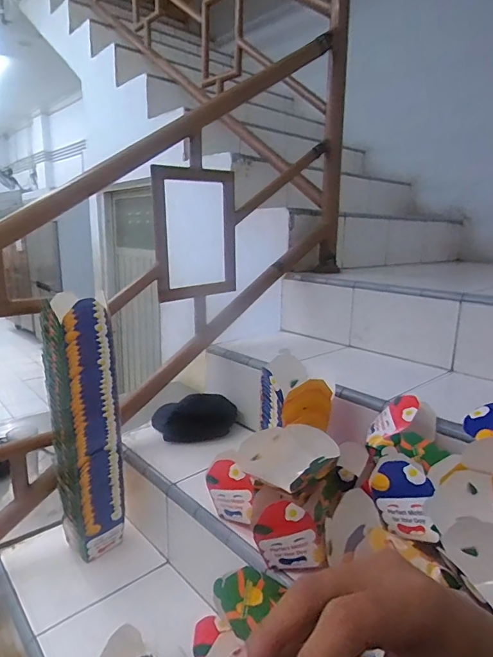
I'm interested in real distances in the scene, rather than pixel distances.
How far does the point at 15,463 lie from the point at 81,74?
2233 mm

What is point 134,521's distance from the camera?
3.343 feet

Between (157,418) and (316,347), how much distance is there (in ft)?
1.727

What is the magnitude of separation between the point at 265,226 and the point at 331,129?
0.363 meters

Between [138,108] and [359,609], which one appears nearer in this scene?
[359,609]

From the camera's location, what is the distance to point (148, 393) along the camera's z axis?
3.673 feet

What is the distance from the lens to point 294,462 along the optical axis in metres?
0.708

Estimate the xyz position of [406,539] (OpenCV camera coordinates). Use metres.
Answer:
(0.226, 0.298, 0.606)

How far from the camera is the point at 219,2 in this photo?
164.5 centimetres

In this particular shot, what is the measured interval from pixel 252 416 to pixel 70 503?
46.0cm

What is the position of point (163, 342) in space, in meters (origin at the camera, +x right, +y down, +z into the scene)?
(-0.399, 0.069, 2.062)

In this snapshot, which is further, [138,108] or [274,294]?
[138,108]

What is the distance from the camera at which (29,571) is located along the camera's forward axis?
873mm

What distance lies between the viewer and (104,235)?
2.425 meters

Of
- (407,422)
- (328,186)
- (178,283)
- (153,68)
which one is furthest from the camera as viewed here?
(153,68)

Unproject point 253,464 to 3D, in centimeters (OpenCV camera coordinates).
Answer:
(1.3, 23.5, 74.0)

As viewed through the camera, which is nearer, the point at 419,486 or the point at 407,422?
the point at 419,486

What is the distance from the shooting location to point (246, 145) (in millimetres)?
1583

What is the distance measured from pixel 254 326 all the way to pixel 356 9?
1.784m

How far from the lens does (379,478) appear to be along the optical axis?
63.6 cm

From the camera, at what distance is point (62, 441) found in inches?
32.76

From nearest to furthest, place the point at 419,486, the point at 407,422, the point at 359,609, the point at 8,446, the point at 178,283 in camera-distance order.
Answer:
the point at 359,609 → the point at 419,486 → the point at 407,422 → the point at 8,446 → the point at 178,283

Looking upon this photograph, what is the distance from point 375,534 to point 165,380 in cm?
67.7
